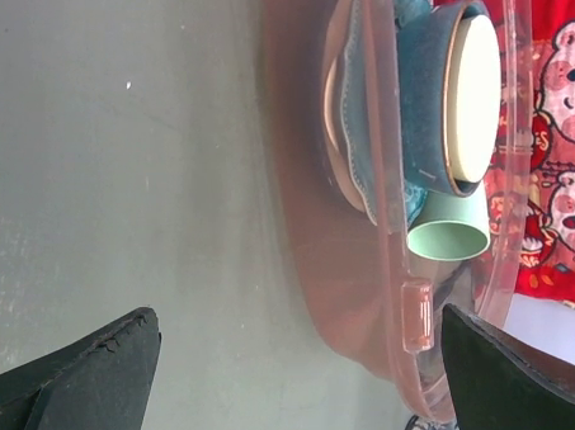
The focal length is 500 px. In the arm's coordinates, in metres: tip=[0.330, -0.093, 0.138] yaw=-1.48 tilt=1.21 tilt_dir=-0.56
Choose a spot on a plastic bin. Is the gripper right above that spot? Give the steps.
Plastic bin: pixel (385, 303)
Where the gripper would land: (63, 295)
Gap right in the image ≈ 0.123 m
Gap up in the image ≈ -0.010 m
Image right, in the arm's axes = (cos(yaw), sin(yaw)) = (cos(-1.48), sin(-1.48)) = (0.091, -0.996)
Image up, in the arm's axes = (-sin(yaw), cos(yaw)) = (0.996, 0.091)
Move = gap right · image right + gap up · image up = 0.123 · (0.091, -0.996) + (-0.010) · (0.996, 0.091) = (0.001, -0.123) m
Goal = tip + move = (0.330, -0.093) + (0.001, -0.123) = (0.331, -0.216) m
Length of the move = √(0.001² + (-0.123)²) = 0.123 m
Lined up (within 0.02 m)? 0.123 ≥ 0.02, so no
